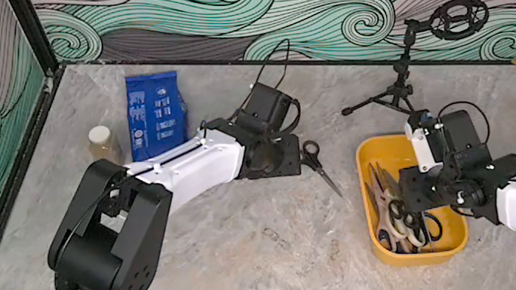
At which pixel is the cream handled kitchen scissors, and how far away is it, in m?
(380, 199), 0.989 m
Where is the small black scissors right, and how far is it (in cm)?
(315, 163), 106.1 cm
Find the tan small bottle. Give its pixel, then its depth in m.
(98, 137), 0.975 m
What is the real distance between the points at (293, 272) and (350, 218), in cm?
14.8
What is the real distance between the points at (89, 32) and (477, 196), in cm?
91.4
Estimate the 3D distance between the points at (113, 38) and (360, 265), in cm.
72.1
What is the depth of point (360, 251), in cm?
94.5
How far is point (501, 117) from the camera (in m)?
1.145
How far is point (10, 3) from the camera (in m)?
1.118
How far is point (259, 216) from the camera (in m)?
0.994
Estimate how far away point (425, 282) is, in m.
0.911
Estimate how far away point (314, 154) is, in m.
1.078
